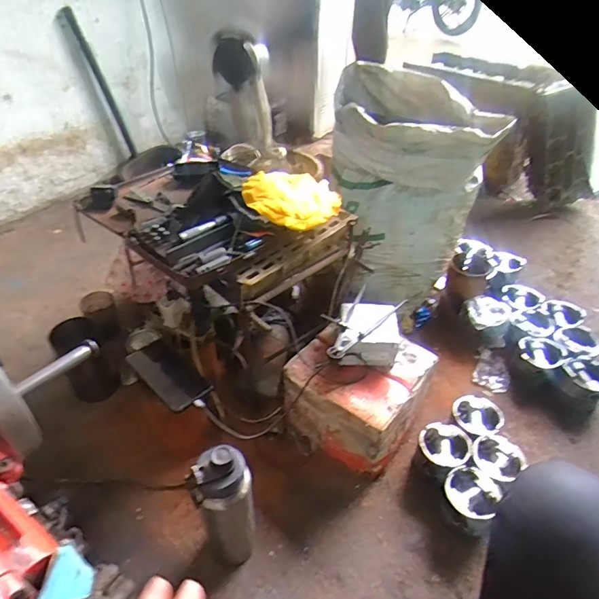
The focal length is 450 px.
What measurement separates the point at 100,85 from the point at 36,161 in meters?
0.349

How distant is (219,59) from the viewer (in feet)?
3.014

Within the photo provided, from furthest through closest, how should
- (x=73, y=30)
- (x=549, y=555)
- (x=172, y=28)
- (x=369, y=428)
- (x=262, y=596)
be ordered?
1. (x=172, y=28)
2. (x=73, y=30)
3. (x=369, y=428)
4. (x=262, y=596)
5. (x=549, y=555)

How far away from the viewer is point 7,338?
3.627 feet

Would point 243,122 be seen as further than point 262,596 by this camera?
Yes

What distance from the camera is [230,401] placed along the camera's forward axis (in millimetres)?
961

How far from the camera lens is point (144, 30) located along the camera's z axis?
1577 mm

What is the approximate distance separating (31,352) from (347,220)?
2.680ft

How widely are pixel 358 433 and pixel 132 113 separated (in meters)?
1.513

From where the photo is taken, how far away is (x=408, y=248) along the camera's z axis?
1102mm

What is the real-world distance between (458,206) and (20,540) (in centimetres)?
104.2

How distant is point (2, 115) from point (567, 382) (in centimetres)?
171.3

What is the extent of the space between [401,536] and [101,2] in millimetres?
1768

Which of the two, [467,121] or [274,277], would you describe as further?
[467,121]

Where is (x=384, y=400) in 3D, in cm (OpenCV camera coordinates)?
(15.0, 17.8, 79.0)

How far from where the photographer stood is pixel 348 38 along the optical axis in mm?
2157

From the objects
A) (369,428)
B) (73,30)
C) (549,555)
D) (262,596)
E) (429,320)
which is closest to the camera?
(549,555)

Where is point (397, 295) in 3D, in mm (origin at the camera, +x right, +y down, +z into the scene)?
(271, -10, 1236)

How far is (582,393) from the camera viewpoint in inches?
36.51

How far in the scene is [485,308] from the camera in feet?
3.605

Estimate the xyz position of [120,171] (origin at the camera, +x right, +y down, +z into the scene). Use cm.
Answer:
(-69.5, -49.7, 173.9)

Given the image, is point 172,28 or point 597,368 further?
point 172,28

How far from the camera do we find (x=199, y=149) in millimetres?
1109
